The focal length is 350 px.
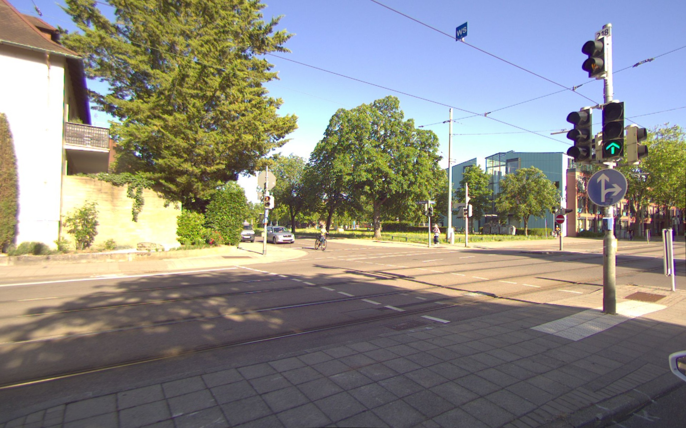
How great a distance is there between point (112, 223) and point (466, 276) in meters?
14.7

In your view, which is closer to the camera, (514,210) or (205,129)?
(205,129)

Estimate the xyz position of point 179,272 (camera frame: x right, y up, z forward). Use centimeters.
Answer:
(-480, -156, 1015)

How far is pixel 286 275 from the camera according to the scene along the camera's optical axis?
30.3 ft

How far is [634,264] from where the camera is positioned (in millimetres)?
13480

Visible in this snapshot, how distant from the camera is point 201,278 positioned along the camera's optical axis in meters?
8.83

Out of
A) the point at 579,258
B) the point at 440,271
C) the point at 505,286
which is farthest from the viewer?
the point at 579,258

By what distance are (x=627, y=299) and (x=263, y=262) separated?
10.7 metres

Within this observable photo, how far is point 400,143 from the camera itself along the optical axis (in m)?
32.8

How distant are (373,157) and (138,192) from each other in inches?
761

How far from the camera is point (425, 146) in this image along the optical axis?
32778 millimetres

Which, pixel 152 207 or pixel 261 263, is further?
pixel 152 207

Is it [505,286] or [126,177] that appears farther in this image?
[126,177]

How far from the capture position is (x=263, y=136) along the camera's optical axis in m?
16.0

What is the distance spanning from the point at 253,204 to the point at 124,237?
55.0 m

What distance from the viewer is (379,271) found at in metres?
10.5

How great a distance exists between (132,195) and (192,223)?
109 inches

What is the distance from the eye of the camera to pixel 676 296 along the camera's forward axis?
6991 mm

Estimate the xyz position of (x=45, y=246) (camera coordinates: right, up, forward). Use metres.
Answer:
(-10.57, -1.02, 12.37)

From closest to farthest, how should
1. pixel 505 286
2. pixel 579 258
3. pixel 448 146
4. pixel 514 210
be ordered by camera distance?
1. pixel 505 286
2. pixel 579 258
3. pixel 448 146
4. pixel 514 210

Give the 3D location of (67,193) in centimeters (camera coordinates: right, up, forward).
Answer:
(-1145, 93, 1448)

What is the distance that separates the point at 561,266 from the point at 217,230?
14.7 metres

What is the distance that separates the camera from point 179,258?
13.7 m
